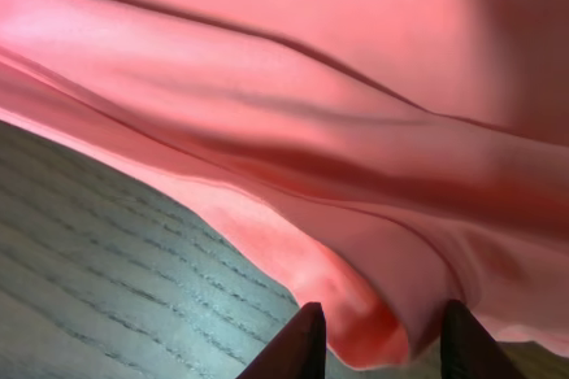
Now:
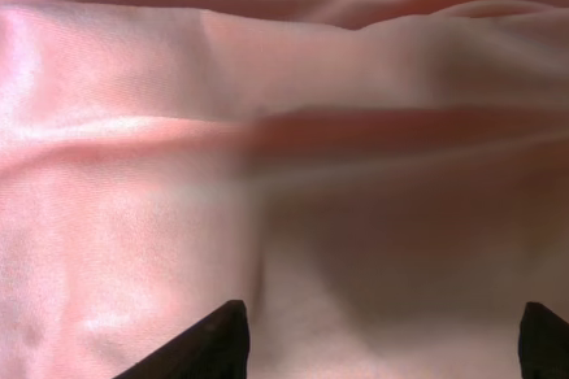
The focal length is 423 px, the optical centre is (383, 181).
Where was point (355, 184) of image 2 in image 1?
out of view
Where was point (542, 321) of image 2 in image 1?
on the gripper
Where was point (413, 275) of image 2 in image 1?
out of view
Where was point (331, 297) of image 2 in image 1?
out of view
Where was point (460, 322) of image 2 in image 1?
out of view
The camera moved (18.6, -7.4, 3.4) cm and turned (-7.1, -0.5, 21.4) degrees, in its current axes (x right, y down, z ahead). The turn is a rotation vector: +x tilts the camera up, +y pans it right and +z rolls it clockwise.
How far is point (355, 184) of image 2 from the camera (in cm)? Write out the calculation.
Same point in image 1: out of view, so can't triangulate
Depth: about 10.9 cm
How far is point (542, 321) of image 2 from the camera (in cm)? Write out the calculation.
Same point in image 1: it moves with the camera, so can't triangulate
Depth: about 8.4 cm
